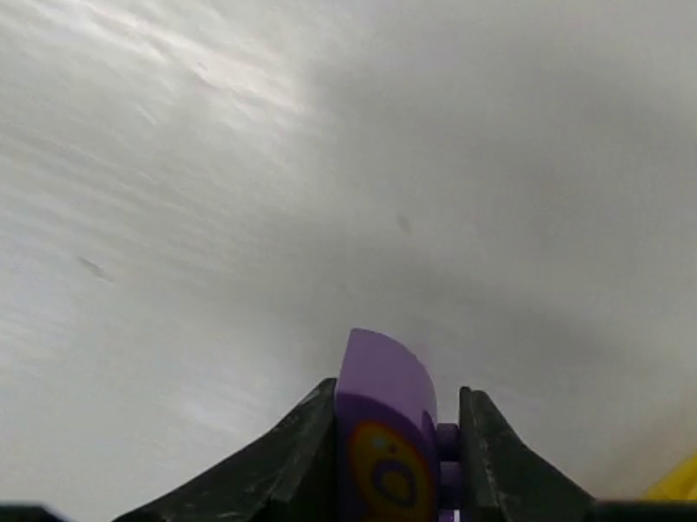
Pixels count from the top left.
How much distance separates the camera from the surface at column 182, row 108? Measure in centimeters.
Looks like 17.2 cm.
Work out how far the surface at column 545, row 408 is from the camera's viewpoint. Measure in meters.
I'd estimate 0.183 m.
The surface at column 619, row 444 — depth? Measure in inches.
I'd estimate 7.3 in.
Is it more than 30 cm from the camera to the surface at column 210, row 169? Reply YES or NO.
NO.
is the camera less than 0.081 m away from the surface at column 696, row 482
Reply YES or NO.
NO.
